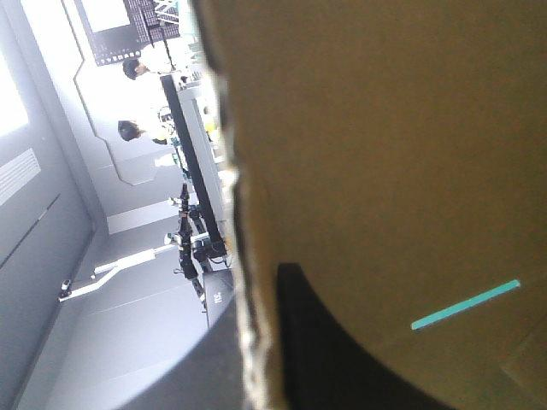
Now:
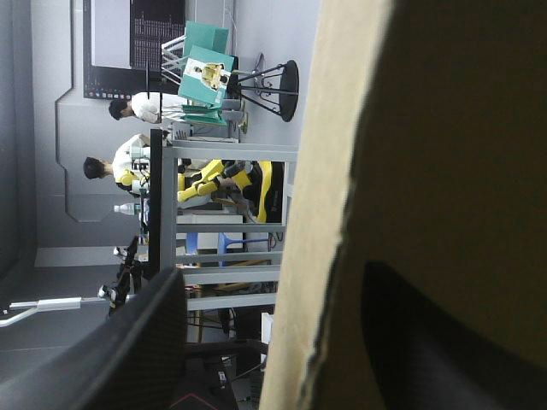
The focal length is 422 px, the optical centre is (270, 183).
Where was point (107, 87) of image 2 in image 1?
[114, 49]
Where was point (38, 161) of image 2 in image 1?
[79, 140]
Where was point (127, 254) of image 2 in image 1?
[181, 201]
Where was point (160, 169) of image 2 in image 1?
[181, 114]
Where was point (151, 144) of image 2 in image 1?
[166, 92]
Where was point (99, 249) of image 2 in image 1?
[158, 205]
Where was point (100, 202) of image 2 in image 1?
[146, 162]
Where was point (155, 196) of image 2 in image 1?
[186, 141]
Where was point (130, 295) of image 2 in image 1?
[195, 236]
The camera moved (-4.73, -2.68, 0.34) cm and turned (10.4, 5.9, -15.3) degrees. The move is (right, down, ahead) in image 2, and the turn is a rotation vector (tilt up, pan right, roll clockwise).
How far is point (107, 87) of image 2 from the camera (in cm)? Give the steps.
Match in image 1: (114, 49)
Lens distortion: small
Corrected for the turn = (114, 49) rotated by (-10.4, -5.9, 15.3) degrees = (103, 84)
Disparity in x = 103 - 107 = -4 px, too small to triangulate
Depth ≈ 528.7 cm
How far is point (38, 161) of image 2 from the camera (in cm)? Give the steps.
Match in image 1: (79, 140)
Lens distortion: small
Corrected for the turn = (79, 140) rotated by (-10.4, -5.9, 15.3) degrees = (36, 159)
Disparity in x = 36 - 38 = -2 px, too small to triangulate
Depth ≈ 526.3 cm
